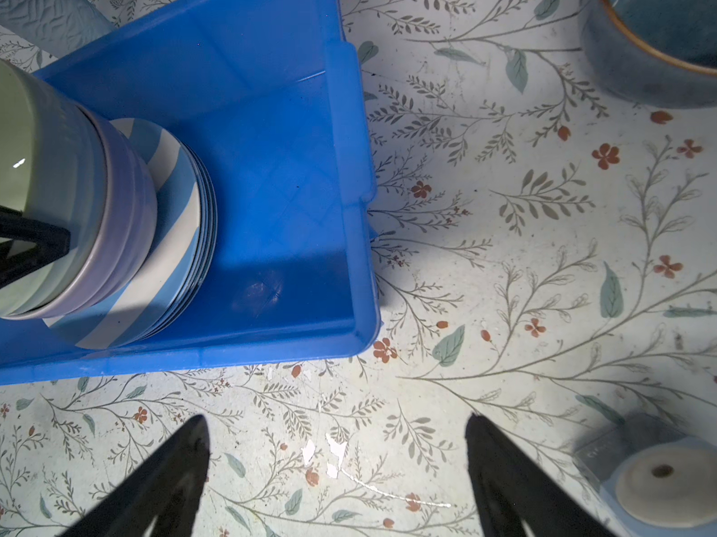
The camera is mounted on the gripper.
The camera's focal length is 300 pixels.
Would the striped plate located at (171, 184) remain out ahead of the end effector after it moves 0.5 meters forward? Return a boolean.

false

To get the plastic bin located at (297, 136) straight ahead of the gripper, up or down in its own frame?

Move up.

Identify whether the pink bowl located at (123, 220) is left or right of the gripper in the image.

That's left.

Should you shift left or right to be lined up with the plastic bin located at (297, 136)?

Easy: left.

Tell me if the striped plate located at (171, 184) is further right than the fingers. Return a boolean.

false

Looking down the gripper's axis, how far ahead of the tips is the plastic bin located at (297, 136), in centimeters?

Approximately 24.2 centimeters.

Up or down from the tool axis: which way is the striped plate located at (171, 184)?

The gripper should go up.

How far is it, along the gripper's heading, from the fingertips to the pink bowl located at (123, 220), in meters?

0.140 meters.

